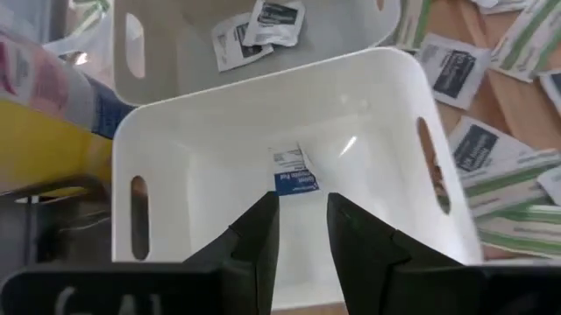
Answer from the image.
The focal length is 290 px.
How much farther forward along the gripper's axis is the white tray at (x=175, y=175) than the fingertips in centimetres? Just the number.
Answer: 12.2
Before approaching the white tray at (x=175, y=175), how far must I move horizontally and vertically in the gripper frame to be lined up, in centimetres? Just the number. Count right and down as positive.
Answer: [-10.0, 3.8]
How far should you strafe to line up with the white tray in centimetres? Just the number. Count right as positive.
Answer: -10.0
